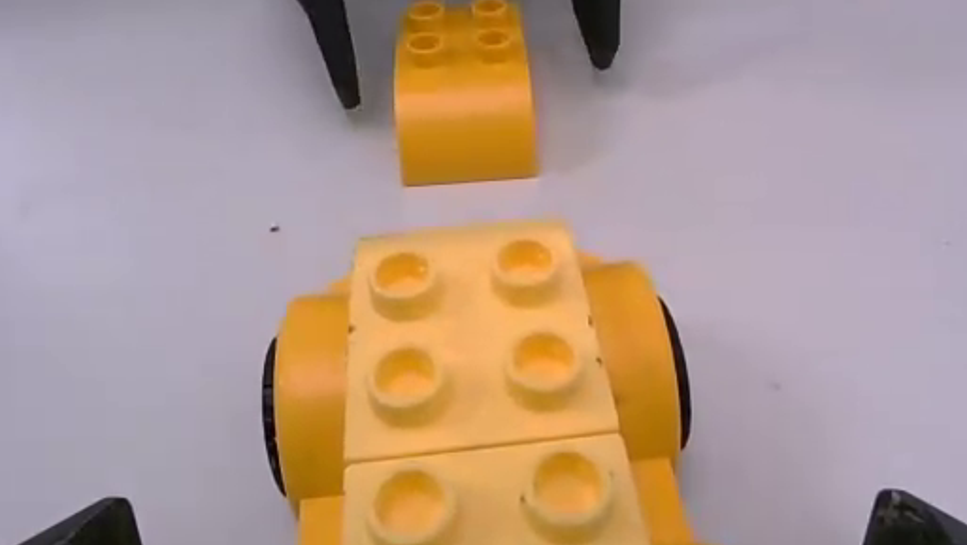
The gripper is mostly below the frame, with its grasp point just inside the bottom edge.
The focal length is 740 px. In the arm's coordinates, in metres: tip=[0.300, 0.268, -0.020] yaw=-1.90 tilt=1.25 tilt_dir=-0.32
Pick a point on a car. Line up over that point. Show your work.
Car: pixel (481, 429)
Where the gripper would land: (505, 536)
Gap right in the image ≈ -0.002 m
Gap up in the image ≈ 0.003 m
Image right, in the arm's axes = (cos(yaw), sin(yaw)) = (cos(-1.90), sin(-1.90)) = (-0.323, -0.946)
Image up, in the arm's axes = (-sin(yaw), cos(yaw)) = (0.946, -0.323)
Move = gap right * image right + gap up * image up = -0.002 * (-0.323, -0.946) + 0.003 * (0.946, -0.323) = (0.003, 0.001) m
New position = tip + move = (0.300, 0.268) + (0.003, 0.001) = (0.303, 0.269) m
Length of the move = sqrt(0.003^2 + 0.001^2) = 0.003 m
Already lined up (within 0.02 m)? 0.003 < 0.02, so yes
